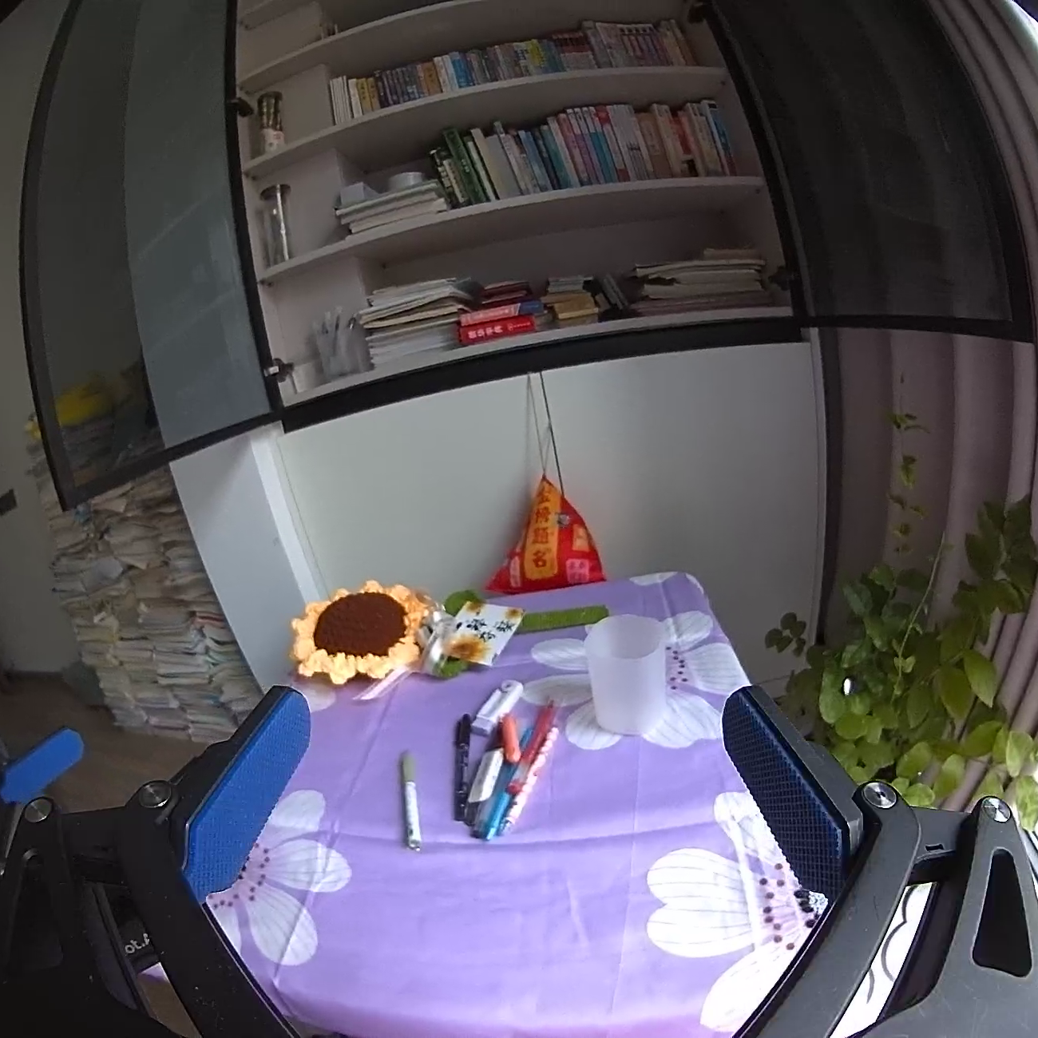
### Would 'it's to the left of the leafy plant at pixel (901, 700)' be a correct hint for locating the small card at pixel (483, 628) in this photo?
Yes

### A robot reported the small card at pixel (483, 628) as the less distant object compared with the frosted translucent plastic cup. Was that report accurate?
No

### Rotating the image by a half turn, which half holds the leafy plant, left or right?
Left

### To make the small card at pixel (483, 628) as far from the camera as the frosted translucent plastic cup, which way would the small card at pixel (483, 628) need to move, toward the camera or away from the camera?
Toward the camera

